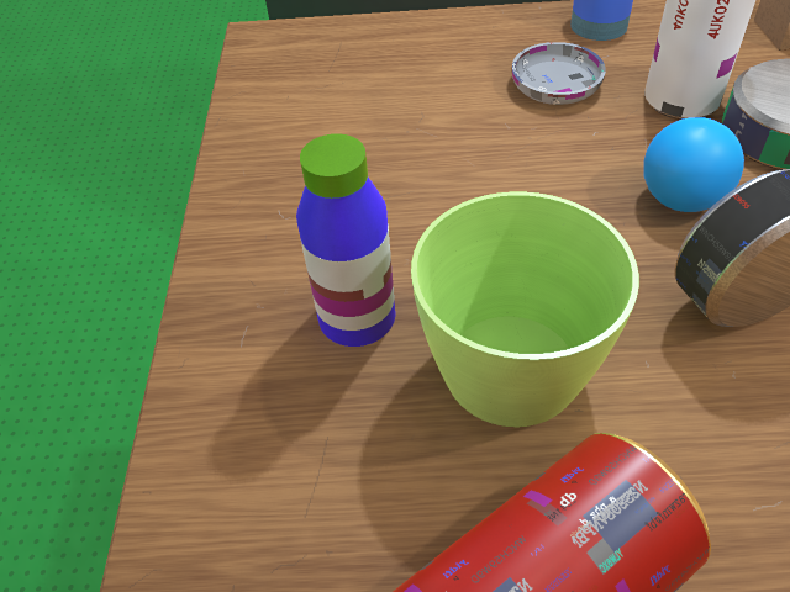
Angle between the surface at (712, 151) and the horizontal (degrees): 34 deg
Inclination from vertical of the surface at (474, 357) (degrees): 4 deg
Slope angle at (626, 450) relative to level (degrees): 21 deg
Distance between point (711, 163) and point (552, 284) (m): 0.123 metres
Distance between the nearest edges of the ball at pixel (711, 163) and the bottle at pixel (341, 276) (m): 0.171 metres
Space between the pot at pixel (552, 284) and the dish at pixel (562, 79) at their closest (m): 0.185 metres
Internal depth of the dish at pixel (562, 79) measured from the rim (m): 0.012 metres
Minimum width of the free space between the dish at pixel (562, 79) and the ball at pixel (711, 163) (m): 0.082 metres
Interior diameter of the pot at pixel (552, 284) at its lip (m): 0.096 metres
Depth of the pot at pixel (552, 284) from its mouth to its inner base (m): 0.078 metres
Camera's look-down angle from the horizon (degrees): 50 deg
